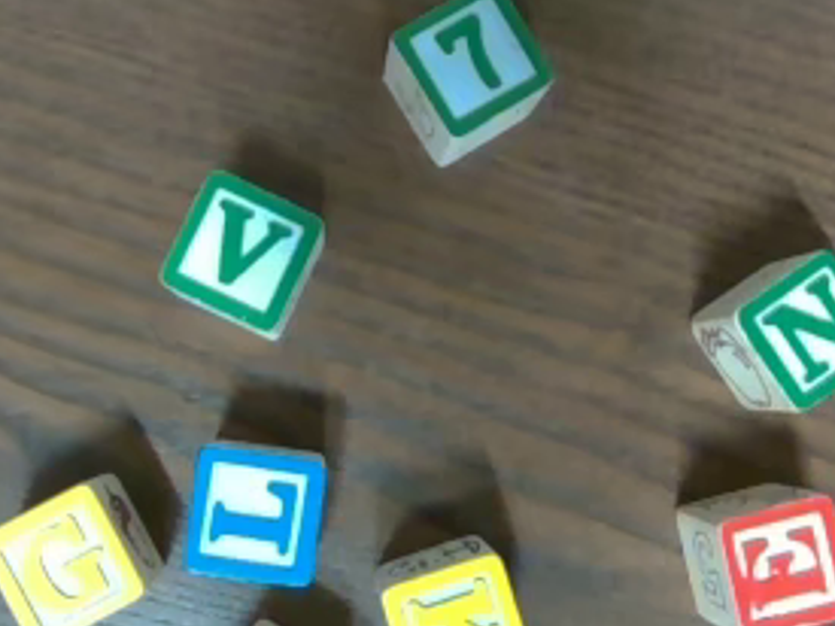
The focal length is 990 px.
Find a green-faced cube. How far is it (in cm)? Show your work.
Position in the image: (794, 338)
Edge pixels: (753, 278), (831, 394)
Size in the image = √((831 - 753)² + (394 - 278)²) = 140 px
Physical size ≈ 3.4 cm
Depth = focal length · physical size / size in the image = 990 · 3.4 / 140 = 24.0 cm
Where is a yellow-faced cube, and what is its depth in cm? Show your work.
Position in the image: (74, 554)
Edge pixels: (43, 505), (103, 615)
Size in the image = √((103 - 43)² + (615 - 505)²) = 125 px
Physical size ≈ 2.9 cm
Depth = focal length · physical size / size in the image = 990 · 2.9 / 125 = 23.0 cm
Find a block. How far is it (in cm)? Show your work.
Position in the image: (472, 77)
Edge pixels: (432, 14), (502, 131)
Size in the image = √((502 - 432)² + (131 - 14)²) = 136 px
Physical size ≈ 3.3 cm
Depth = focal length · physical size / size in the image = 990 · 3.3 / 136 = 24.0 cm
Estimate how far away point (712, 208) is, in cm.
26.8
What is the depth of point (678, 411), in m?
0.27
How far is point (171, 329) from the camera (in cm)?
26.3
